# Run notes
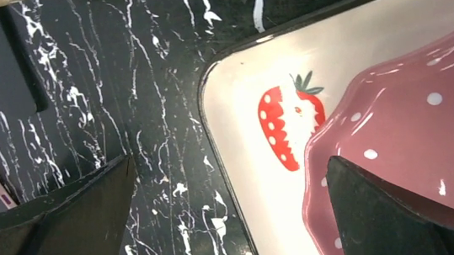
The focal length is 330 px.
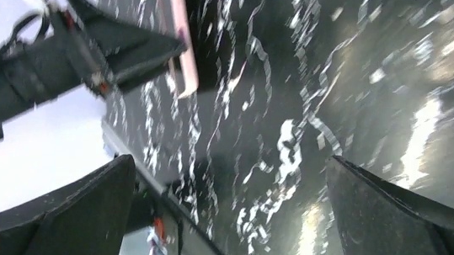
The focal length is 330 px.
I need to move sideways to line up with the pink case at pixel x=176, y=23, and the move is 0.058 m left.
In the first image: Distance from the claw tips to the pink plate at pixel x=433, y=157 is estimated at 0.101 m.
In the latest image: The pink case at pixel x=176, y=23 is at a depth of 0.345 m.
